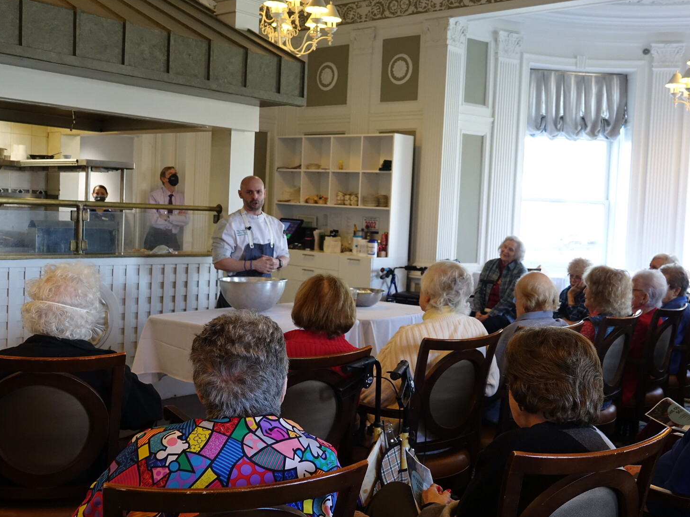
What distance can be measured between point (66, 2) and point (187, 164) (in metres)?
4.68

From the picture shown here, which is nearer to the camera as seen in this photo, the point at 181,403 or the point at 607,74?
the point at 181,403

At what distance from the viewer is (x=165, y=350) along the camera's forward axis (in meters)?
3.65

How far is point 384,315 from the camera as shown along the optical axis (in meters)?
3.99

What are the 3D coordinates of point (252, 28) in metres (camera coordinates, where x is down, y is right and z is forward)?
(-1.61, -0.65, 5.07)

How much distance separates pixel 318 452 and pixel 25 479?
1.06 m

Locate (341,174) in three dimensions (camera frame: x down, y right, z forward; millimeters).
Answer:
(-980, -43, 8394)

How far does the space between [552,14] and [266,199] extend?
402 centimetres

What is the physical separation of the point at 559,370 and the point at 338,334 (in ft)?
3.82

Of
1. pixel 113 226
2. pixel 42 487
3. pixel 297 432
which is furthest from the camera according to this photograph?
pixel 113 226

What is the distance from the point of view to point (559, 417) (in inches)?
62.9

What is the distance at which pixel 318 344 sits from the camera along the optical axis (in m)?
2.60

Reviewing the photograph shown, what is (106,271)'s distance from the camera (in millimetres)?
4525

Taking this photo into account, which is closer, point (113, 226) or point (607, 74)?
point (113, 226)

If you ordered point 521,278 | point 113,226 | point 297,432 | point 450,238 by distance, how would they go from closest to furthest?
point 297,432 → point 521,278 → point 113,226 → point 450,238

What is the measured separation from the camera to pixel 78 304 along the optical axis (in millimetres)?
2311

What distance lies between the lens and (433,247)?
7781 mm

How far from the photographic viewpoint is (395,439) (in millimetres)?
1857

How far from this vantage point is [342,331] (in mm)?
2653

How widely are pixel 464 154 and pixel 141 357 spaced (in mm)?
5114

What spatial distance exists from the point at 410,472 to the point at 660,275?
276cm

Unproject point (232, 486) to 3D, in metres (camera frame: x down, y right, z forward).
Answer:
(0.42, -0.21, 1.33)

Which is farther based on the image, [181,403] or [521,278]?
[181,403]
